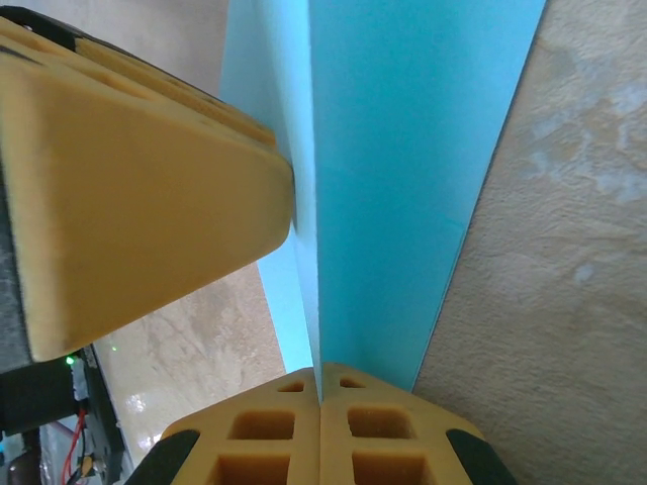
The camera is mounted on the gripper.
(1) What's the camera's distance to the spot at (86, 202) in centimeters?
Solution: 4.5
(2) How far from the spot at (213, 45) is the spot at (337, 433) in centimeters?
Solution: 12.8
(3) In terms of distance to the camera, which is greater: the spot at (493, 327) or the spot at (62, 28)?
Solution: spot at (62, 28)
